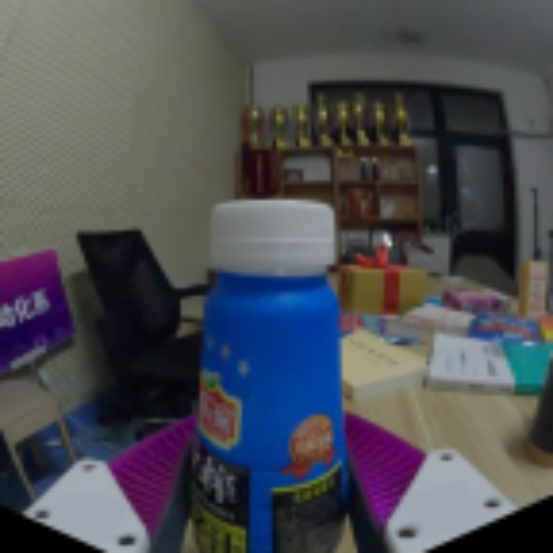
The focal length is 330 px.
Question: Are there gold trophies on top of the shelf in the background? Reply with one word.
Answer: Yes

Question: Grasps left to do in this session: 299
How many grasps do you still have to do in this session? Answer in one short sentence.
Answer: I have 299 grasps left to do.

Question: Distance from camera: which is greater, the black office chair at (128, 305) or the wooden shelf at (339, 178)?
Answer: The wooden shelf, I'd say.

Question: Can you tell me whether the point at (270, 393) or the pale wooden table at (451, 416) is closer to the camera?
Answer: Going with the point at (270, 393).

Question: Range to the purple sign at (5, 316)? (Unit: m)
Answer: Close to 0.97 m.

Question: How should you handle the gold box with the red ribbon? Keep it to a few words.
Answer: Gently, without crushing the bow

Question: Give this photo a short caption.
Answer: Blue bottle held in a gripper

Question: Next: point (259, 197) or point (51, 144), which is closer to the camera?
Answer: Closer: point (51, 144)

